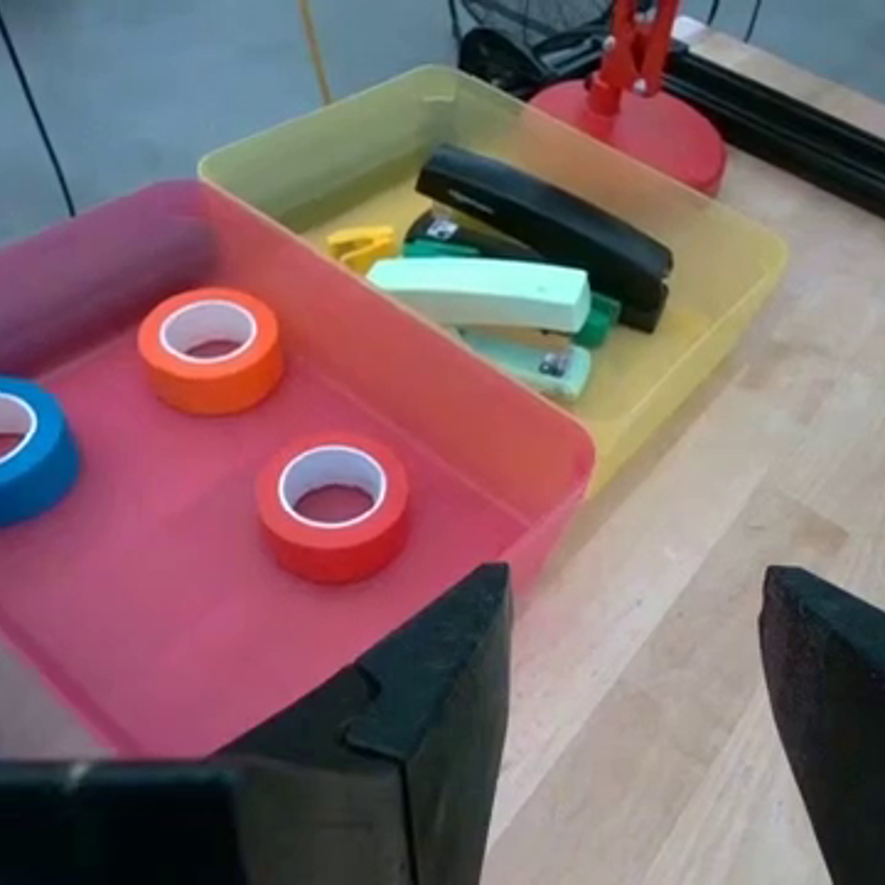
Give the along-axis distance from the fingertip plane to the black stapler @ [527, 207]. Answer in meters. To be level with the black stapler @ [527, 207], the gripper must still advance 0.349 meters.
how much do we translate the arm in the plane normal to the approach direction to target the yellow bin @ [323, 170]
Answer in meters. To center the yellow bin @ [323, 170] on the tool axis, the gripper moves 0.147 meters left and 0.051 meters up.
Along the tool's pointing axis, how far past the tip is the pink bin @ [183, 640]? Answer in meters. Depth-wise, along the approach, the pink bin @ [183, 640] lies in front of the fingers by 0.164 meters.
Operator question: how far should I jog the arm left/right and up/down to center on the black stapler @ [527, 207]? Answer in meters. The alignment correction needed for the black stapler @ [527, 207] in the gripper's own frame is 0.027 meters left and 0.033 meters up.
My fingers vs the pink bin @ [183, 640]: how far apart, left to right? Answer in meters. To be in line with the pink bin @ [183, 640], the fingertips should slide 0.155 meters left.
In the wrist camera, up or down from the end effector centerline, how far is the pink bin @ [183, 640]? Answer in meters. The TCP, moving up or down in the tool frame to center on the pink bin @ [183, 640], needs to go 0.117 meters down.
